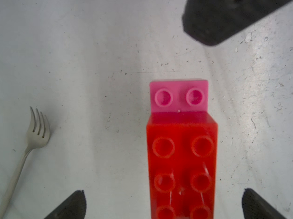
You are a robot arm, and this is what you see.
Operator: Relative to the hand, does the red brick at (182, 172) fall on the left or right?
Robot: right
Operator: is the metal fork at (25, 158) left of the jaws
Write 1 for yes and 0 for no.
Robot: 1
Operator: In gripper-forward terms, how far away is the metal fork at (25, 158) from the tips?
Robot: 0.078 meters
